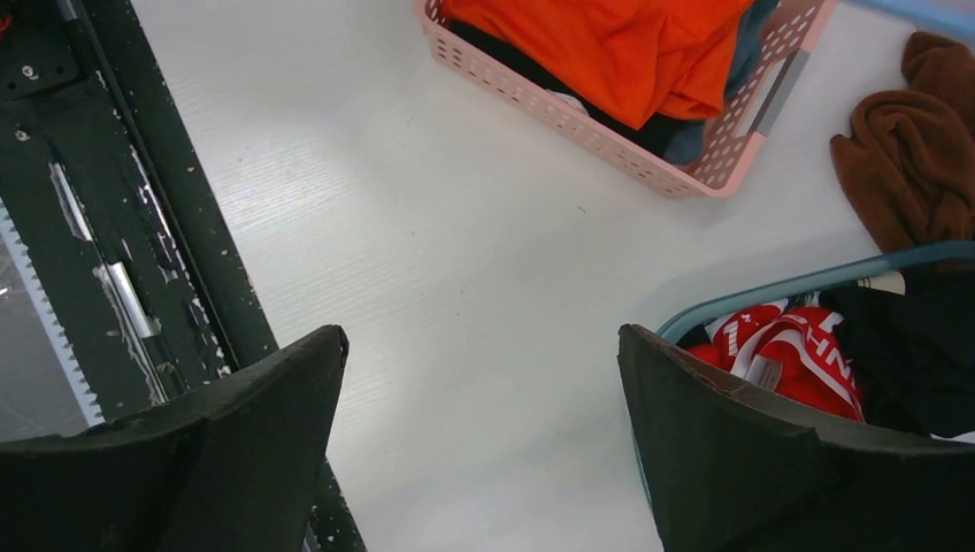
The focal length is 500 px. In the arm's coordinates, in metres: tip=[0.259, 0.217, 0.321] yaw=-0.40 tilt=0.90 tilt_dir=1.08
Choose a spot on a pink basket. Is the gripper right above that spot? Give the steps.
Pink basket: at (736, 132)
Going straight down, the gripper lands at: (447, 299)
Error right in the picture ≈ 0.246 m
Error up in the picture ≈ 0.144 m
Picture right, in the arm's axes = (cos(yaw), sin(yaw)) = (cos(-0.40), sin(-0.40)) = (0.921, -0.389)
Picture up, in the arm's axes = (-sin(yaw), cos(yaw)) = (0.389, 0.921)
Move = error right × picture right + error up × picture up = 0.246 × (0.921, -0.389) + 0.144 × (0.389, 0.921) = (0.283, 0.037) m
Target = tip + move = (0.259, 0.217) + (0.283, 0.037) = (0.542, 0.254) m
Distance to move = √(0.283² + 0.037²) = 0.285 m
Lined up (within 0.02 m)? 0.285 ≥ 0.02, so no
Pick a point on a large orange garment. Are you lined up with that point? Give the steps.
Large orange garment: at (638, 52)
Going straight down, the gripper lands at: (447, 299)
Error right in the picture ≈ 0.142 m
Error up in the picture ≈ 0.190 m
Picture right, in the arm's axes = (cos(yaw), sin(yaw)) = (cos(-0.40), sin(-0.40)) = (0.921, -0.389)
Picture up, in the arm's axes = (-sin(yaw), cos(yaw)) = (0.389, 0.921)
Move = error right × picture right + error up × picture up = 0.142 × (0.921, -0.389) + 0.190 × (0.389, 0.921) = (0.205, 0.120) m
Target = tip + move = (0.259, 0.217) + (0.205, 0.120) = (0.464, 0.337) m
Distance to move = √(0.205² + 0.120²) = 0.238 m
Lined up (within 0.02 m)? 0.238 ≥ 0.02, so no
